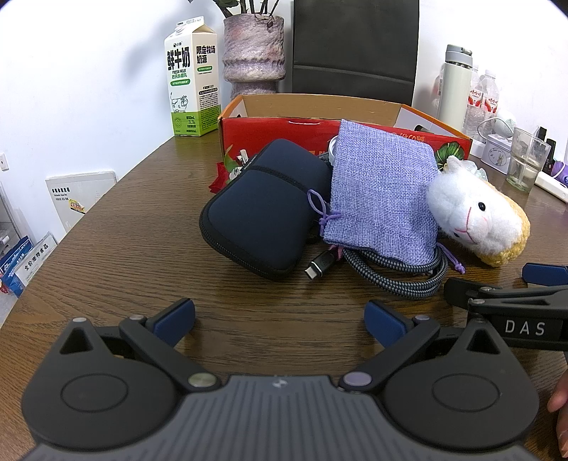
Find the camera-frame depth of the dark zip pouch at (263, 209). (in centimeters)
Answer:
17.1 centimeters.
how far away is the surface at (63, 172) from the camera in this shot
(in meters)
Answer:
0.714 meters.
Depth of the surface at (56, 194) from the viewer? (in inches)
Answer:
30.2 inches.
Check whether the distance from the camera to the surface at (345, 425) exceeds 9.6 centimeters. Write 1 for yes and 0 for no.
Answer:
0
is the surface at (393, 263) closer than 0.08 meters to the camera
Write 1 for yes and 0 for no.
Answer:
0
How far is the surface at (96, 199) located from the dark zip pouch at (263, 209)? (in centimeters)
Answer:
89.1 centimeters.
